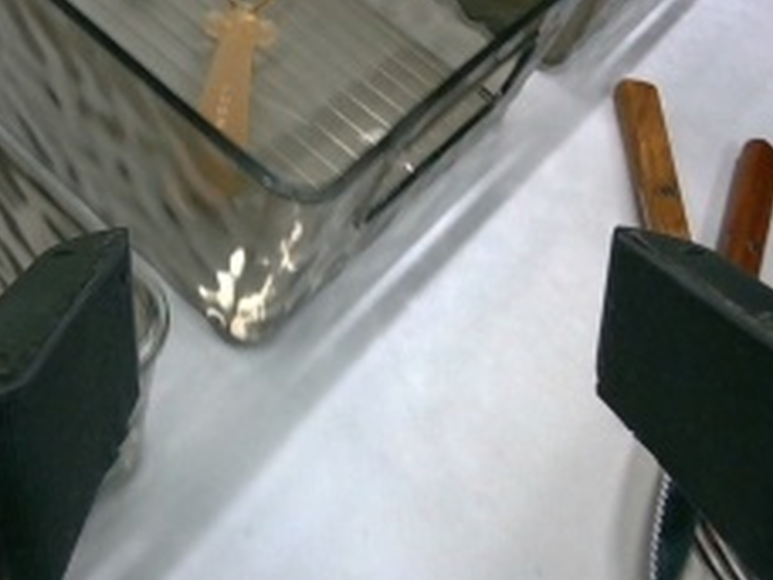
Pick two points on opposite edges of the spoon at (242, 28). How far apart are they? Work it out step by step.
Actual size ~ 2.4 cm
Opposite edges: (207, 24), (271, 33)
Size in the image = sqrt((271 - 207)**2 + (33 - 24)**2) = 65 px
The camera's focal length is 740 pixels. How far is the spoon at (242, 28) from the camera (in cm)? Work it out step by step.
Distance = focal length * actual size / size in the image = 740 * 2.4 / 65 = 27.3 cm
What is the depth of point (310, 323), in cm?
21.8
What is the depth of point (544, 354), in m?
0.230
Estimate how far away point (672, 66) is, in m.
0.330
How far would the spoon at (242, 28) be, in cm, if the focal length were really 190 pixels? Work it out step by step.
Distance = focal length * actual size / size in the image = 190 * 2.4 / 65 = 7.0 cm
